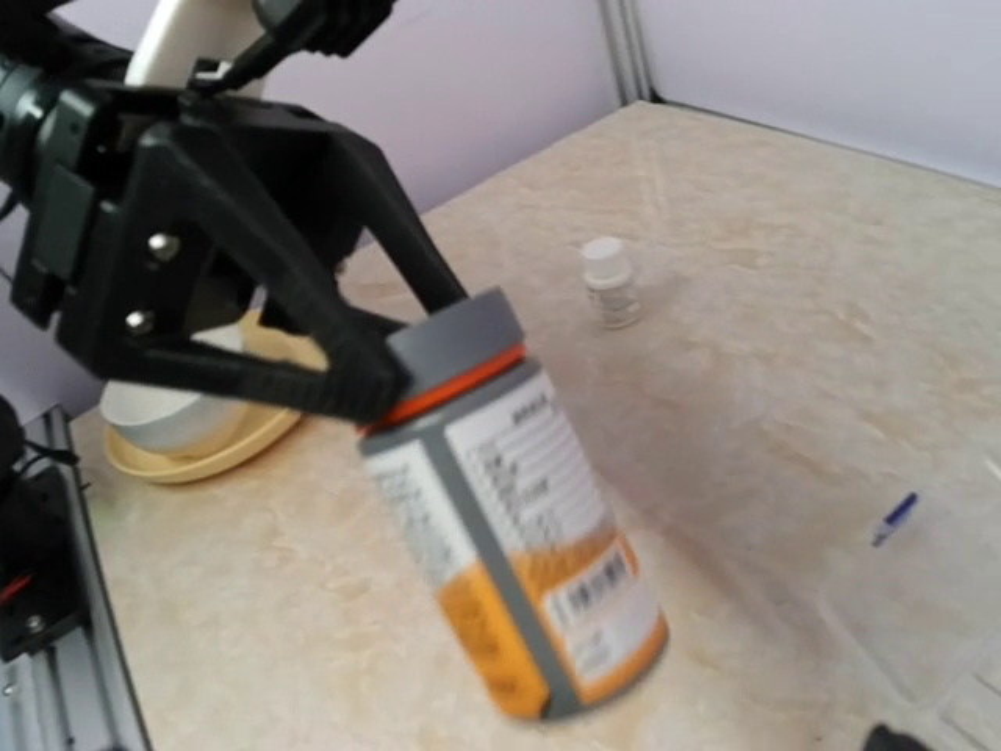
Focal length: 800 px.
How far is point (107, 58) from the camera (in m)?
0.216
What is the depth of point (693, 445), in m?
0.456
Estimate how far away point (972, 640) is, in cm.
31.2
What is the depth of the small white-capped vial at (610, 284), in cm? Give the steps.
Physical span ≈ 6.4 cm
Opposite edges: (597, 238), (623, 325)
Span in pixels = √((623 − 597)² + (325 − 238)²) = 91 px
Distance from the camera = focal length × physical span / span in pixels = 800 × 6.4 / 91 = 56.3 cm
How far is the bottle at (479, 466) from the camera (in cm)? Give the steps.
Physical span ≈ 10.1 cm
Opposite edges: (410, 328), (597, 701)
Span in pixels = √((597 − 410)² + (701 − 328)²) = 417 px
Distance from the camera = focal length × physical span / span in pixels = 800 × 10.1 / 417 = 19.4 cm
